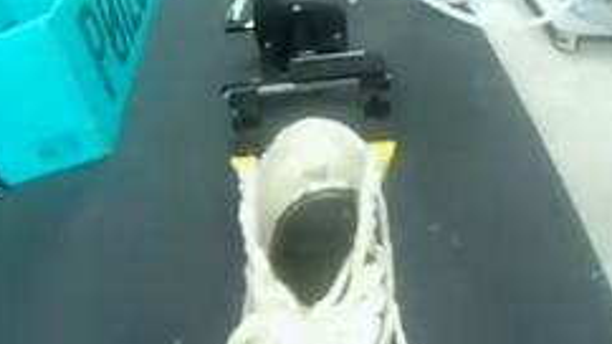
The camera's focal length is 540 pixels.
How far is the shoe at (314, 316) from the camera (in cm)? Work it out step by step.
Actual size: about 8.1 cm
Opposite edges: (236, 328), (396, 304)
Apparent size = sqrt((396 - 236)^2 + (328 - 304)^2) = 162 px
Distance from the camera = focal length * actual size / apparent size = 540 * 8.1 / 162 = 27.0 cm
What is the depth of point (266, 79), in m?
0.408
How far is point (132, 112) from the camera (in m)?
0.504
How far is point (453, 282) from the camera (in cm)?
35.2
